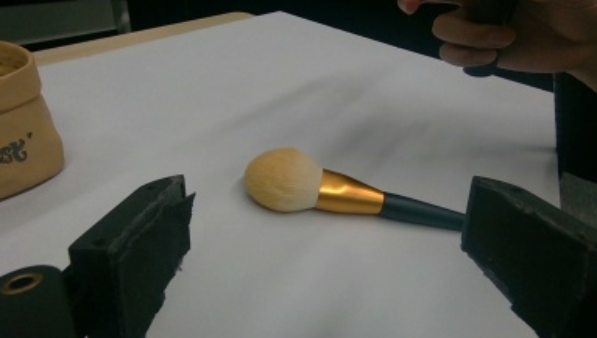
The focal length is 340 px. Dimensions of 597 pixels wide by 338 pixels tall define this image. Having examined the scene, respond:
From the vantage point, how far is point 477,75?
274 millimetres

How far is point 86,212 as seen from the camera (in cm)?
21.3

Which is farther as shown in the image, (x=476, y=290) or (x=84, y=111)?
(x=84, y=111)

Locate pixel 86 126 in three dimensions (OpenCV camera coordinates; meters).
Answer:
(-0.181, -0.036, 0.286)

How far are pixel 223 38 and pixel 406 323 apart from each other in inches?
18.12

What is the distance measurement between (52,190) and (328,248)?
18.7 centimetres

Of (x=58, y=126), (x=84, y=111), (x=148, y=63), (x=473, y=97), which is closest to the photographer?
(x=58, y=126)

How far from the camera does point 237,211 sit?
0.764 ft

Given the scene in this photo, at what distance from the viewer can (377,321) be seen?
0.18 meters

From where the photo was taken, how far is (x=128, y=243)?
68mm

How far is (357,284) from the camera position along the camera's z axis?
200 millimetres

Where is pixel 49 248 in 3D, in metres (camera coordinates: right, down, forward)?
(-0.141, 0.045, 0.189)

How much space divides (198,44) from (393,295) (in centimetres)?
41.7

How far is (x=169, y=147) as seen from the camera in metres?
0.28

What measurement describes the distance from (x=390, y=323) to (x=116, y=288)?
158 mm

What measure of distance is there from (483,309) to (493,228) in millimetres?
160

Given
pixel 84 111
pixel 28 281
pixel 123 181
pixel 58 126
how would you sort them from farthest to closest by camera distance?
pixel 84 111 → pixel 58 126 → pixel 123 181 → pixel 28 281

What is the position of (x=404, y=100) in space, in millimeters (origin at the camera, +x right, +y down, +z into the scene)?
(132, -85, 421)

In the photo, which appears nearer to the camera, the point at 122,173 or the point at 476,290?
the point at 476,290

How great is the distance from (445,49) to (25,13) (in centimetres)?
181.1

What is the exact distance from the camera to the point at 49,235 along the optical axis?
195 millimetres

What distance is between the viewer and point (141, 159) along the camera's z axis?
0.859 ft
